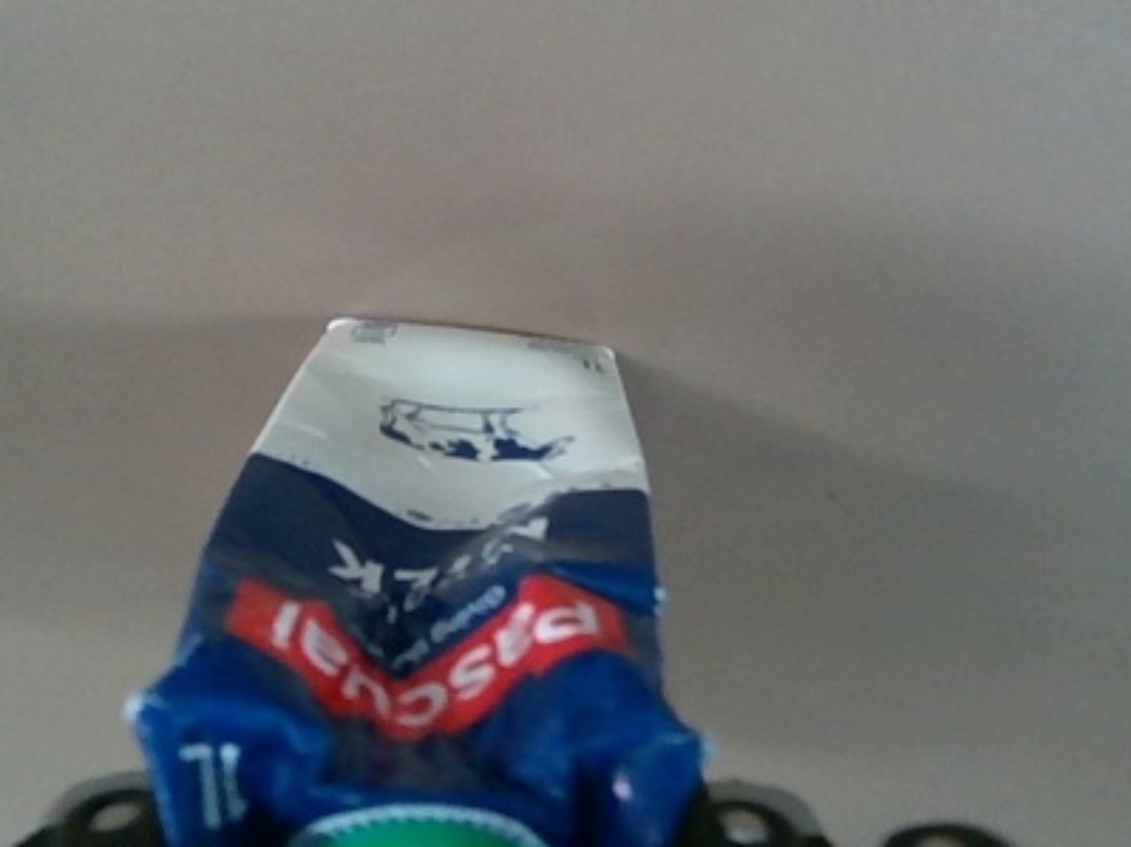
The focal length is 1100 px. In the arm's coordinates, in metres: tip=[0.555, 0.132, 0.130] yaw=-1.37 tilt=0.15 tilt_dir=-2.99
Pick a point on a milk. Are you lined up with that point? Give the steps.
Milk: at (429, 613)
Where the gripper would land: (480, 423)
Gap right in the picture: about -0.002 m
Gap up in the picture: about 0.027 m, after correcting for the viewing angle (in raw pixels, the point is below the landing spot)
Picture right, in the arm's axes = (cos(yaw), sin(yaw)) = (cos(-1.37), sin(-1.37)) = (0.199, -0.980)
Picture up, in the arm's axes = (-sin(yaw), cos(yaw)) = (0.980, 0.199)
Move = gap right * picture right + gap up * picture up = -0.002 * (0.199, -0.980) + 0.027 * (0.980, 0.199) = (0.026, 0.007) m
Goal = tip + move = (0.555, 0.132) + (0.026, 0.007) = (0.581, 0.139) m
Distance to move = sqrt(0.026^2 + 0.007^2) = 0.027 m
Lined up (within 0.02 m)? 0.027 >= 0.02, so no
